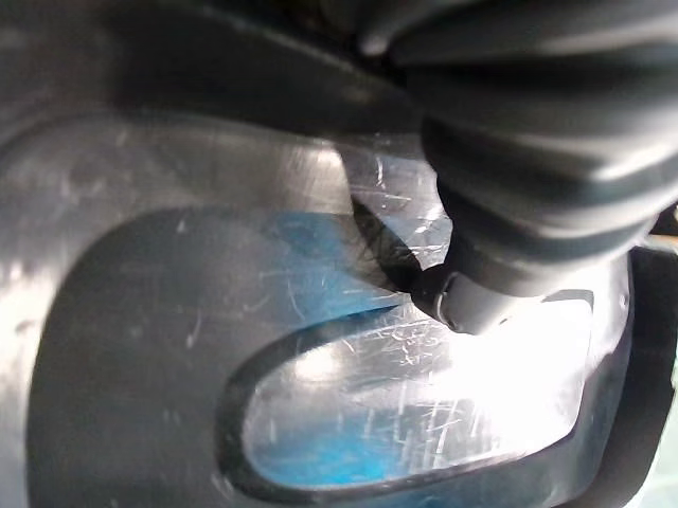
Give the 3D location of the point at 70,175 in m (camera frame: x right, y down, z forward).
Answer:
(-0.067, -0.021, 0.077)

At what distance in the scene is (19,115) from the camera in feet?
0.223

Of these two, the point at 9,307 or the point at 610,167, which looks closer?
the point at 610,167

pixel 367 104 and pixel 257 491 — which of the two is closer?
pixel 367 104

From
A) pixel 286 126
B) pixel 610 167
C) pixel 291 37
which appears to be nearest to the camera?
pixel 610 167

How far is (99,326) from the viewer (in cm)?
9.6

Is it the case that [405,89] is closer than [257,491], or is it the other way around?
[405,89]

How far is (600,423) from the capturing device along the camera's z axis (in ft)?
0.602

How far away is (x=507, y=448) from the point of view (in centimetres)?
14.6

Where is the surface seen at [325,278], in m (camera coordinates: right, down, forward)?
(-0.008, 0.006, 0.121)

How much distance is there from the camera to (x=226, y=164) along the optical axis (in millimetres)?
101

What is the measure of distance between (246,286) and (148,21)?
0.077 metres

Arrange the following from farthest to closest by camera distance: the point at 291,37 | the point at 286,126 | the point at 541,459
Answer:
the point at 541,459 > the point at 286,126 > the point at 291,37

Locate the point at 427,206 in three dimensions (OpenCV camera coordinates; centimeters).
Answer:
(2.8, -2.0, 11.4)

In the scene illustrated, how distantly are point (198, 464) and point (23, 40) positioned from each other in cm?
12.8

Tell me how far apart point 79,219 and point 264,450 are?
10.1cm

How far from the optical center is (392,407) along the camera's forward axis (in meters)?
0.120

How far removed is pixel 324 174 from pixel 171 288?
0.062m

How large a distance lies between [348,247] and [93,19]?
0.086 metres

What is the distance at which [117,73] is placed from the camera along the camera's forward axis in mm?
75

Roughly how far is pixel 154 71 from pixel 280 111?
0.033 meters

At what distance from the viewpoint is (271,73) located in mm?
81

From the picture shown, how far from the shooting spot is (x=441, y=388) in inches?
4.79
